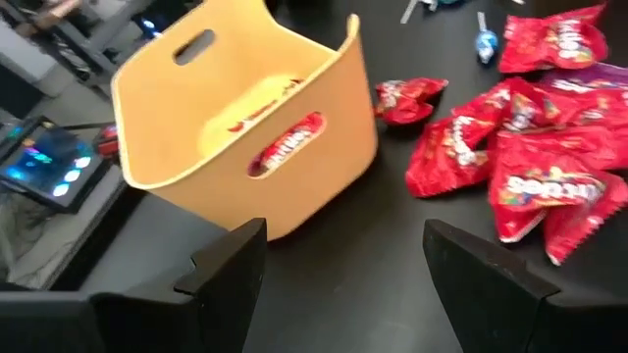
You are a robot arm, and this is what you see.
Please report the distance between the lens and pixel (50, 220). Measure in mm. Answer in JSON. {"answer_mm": 2295}
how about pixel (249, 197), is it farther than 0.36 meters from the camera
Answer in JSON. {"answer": false}
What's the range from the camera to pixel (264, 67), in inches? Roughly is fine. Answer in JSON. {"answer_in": 17}
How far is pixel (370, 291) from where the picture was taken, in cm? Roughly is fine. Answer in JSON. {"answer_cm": 22}
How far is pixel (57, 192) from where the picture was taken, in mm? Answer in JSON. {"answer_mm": 2145}
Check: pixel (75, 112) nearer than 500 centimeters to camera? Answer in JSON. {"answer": true}
